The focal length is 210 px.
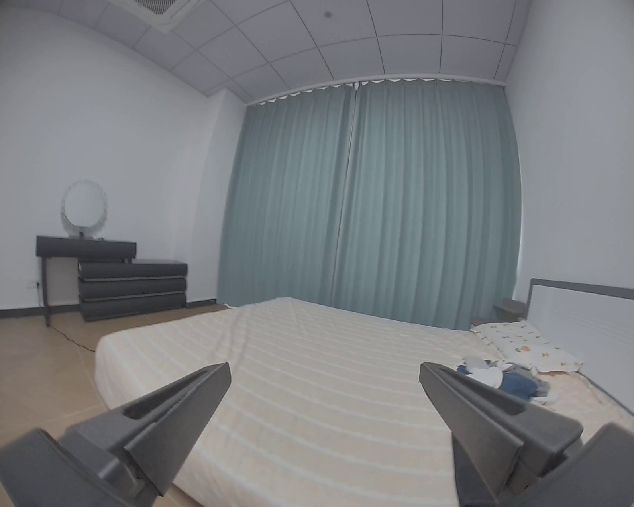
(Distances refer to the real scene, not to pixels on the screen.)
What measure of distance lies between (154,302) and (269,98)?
297.4 cm

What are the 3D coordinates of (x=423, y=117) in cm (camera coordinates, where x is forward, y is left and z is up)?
(172.9, -105.9, 138.9)

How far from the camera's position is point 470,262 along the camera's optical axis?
153.6 cm

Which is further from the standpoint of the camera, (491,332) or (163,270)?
(163,270)

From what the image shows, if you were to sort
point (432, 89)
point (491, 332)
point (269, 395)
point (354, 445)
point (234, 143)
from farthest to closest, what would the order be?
1. point (234, 143)
2. point (432, 89)
3. point (491, 332)
4. point (269, 395)
5. point (354, 445)

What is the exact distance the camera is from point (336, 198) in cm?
204.6

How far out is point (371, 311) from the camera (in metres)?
1.856

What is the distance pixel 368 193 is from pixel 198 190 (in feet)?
6.406

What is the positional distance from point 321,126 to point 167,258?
2.455m

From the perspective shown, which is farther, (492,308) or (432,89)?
(432,89)

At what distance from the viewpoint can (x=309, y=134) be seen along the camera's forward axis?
2217 millimetres

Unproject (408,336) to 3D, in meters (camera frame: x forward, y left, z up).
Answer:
(1.122, -0.552, -0.494)

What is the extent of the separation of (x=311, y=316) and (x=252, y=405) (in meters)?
0.913

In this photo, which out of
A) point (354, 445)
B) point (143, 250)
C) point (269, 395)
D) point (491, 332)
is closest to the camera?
point (354, 445)

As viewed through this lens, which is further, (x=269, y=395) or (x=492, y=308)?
(x=492, y=308)

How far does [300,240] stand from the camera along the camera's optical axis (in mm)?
2179

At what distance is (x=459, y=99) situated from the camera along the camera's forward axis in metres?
1.577

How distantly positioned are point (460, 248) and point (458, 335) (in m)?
0.794

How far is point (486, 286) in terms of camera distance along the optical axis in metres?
1.472

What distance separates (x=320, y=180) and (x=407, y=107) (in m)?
1.224

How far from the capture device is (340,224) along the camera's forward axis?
6.616 ft

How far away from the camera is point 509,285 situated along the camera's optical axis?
1.388 metres

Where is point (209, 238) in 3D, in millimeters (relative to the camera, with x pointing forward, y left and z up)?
(2477, 1377, 201)
